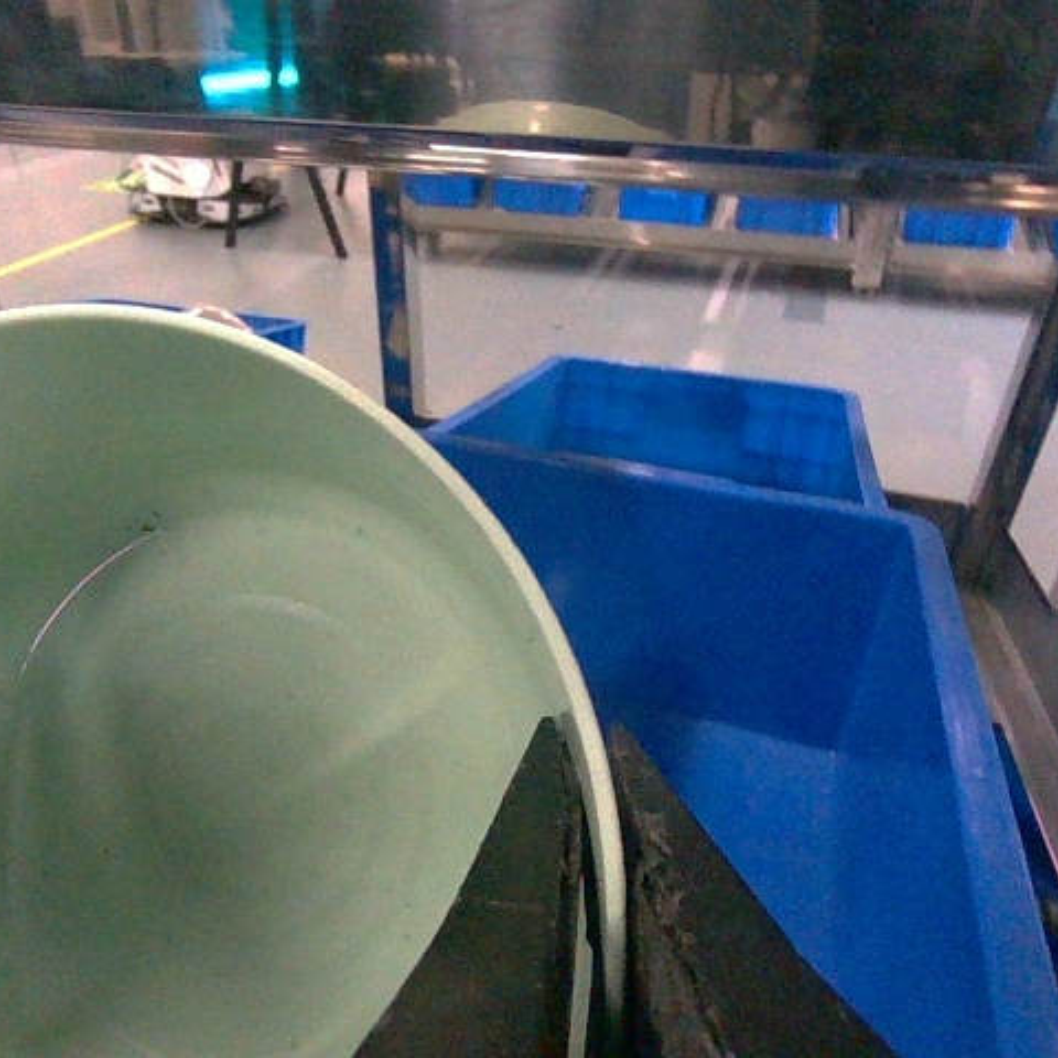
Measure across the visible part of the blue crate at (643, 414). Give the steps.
Actual span ≈ 32.3 cm
Edges: (497, 391), (869, 450)
Span in pixels = √((869 - 497)² + (450 - 391)²) = 377 px
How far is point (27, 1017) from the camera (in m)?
0.128
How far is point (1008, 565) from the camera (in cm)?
85.0
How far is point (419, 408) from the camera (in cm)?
106.8
